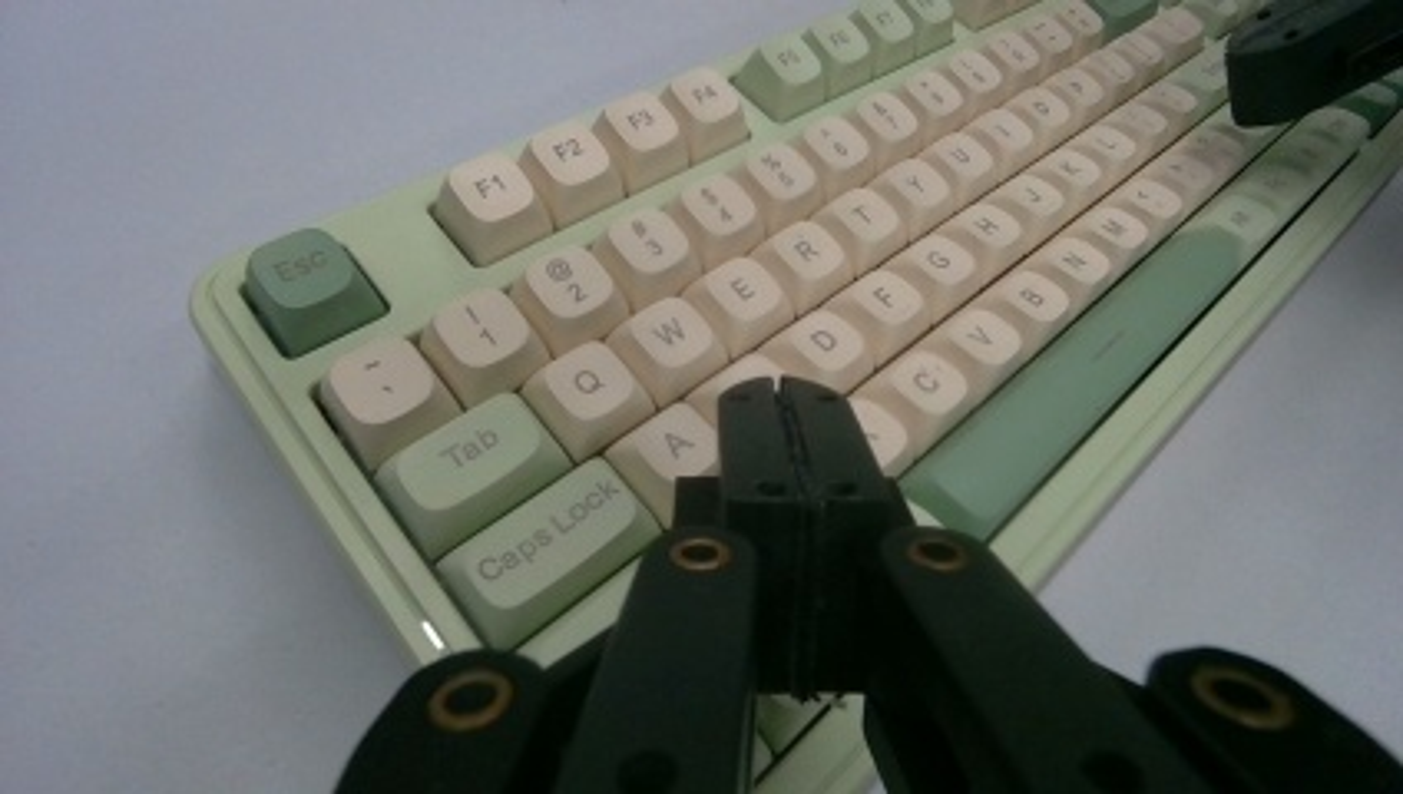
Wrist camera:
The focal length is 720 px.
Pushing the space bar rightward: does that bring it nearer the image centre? No
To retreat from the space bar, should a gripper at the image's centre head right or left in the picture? Left
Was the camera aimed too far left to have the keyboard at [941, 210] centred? Yes
